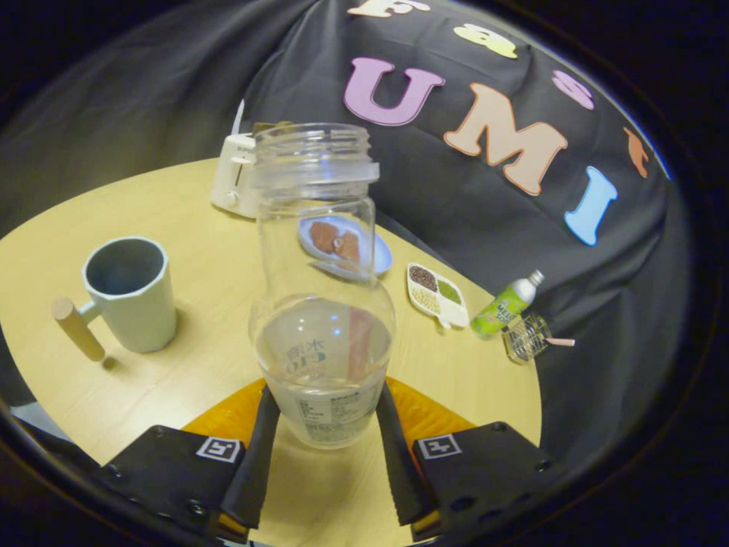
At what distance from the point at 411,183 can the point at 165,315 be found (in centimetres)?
74.6

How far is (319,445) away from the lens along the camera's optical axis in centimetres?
12.2

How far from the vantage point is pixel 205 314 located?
255 millimetres

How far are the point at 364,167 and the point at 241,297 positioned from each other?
0.29m

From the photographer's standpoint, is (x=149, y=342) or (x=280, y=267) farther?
(x=149, y=342)

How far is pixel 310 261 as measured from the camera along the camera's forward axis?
7.6 cm

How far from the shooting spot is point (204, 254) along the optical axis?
0.33m

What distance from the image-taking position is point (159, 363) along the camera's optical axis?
0.17 m

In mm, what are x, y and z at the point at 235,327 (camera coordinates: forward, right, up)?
(263, -152, -75)

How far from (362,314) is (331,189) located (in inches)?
1.95

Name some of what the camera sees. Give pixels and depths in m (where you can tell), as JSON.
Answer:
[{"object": "pale green cup", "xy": [131, 296], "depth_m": 0.114}, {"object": "wire holder", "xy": [526, 336]}, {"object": "clear plastic bottle", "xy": [317, 251]}, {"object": "small green bottle", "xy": [507, 305], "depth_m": 0.420}, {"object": "orange coaster", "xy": [219, 418], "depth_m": 0.081}, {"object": "round wooden table", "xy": [181, 220], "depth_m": 0.354}]

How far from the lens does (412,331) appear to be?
39.1cm

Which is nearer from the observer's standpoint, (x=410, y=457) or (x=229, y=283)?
(x=410, y=457)

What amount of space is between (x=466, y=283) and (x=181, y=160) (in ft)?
3.51

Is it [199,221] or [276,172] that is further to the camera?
[199,221]

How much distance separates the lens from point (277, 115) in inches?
27.92

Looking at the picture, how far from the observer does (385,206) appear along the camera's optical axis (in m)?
0.80

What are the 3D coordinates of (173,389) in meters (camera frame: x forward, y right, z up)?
(0.157, -0.175, -0.126)
